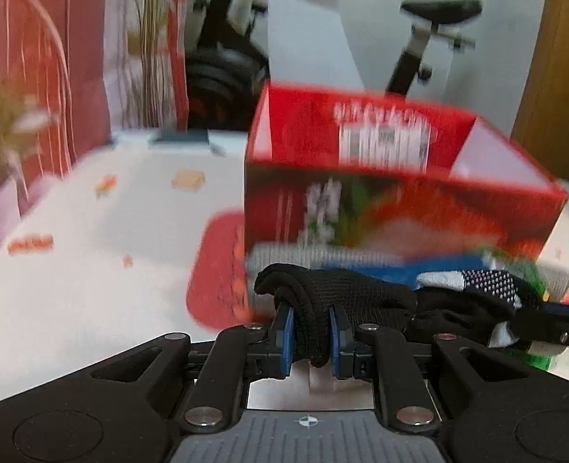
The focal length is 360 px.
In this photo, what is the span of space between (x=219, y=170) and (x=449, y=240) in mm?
336

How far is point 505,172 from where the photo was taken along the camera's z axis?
0.37 m

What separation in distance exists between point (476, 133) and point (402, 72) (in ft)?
2.03

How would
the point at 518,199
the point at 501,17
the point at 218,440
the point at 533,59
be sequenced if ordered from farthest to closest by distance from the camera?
the point at 501,17 → the point at 533,59 → the point at 518,199 → the point at 218,440

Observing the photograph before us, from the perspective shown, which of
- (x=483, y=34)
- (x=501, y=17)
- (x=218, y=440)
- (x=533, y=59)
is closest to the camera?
(x=218, y=440)

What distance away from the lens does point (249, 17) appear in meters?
0.91

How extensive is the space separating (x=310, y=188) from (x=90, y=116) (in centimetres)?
45.2

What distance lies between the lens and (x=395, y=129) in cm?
46.4

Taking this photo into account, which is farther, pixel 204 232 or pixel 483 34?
pixel 483 34

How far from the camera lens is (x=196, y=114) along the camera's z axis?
105.2 centimetres

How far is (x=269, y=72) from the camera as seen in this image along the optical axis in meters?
0.91

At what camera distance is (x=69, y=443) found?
4.7 cm

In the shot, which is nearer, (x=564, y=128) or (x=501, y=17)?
(x=564, y=128)

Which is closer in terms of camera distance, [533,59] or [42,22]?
[42,22]

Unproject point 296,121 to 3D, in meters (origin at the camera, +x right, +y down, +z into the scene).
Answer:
(0.014, -0.146, 0.464)

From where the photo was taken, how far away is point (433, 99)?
49.98 inches

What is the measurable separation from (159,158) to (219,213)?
0.18 meters

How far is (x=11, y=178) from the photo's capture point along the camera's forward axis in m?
0.35

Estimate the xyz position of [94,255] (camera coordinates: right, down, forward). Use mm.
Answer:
(-202, 26, 344)

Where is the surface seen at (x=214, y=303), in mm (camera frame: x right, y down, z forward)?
(-63, 64, 313)

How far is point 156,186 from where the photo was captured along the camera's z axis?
1.516 ft

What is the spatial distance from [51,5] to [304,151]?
16.49 inches

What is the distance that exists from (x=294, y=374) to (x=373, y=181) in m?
0.16
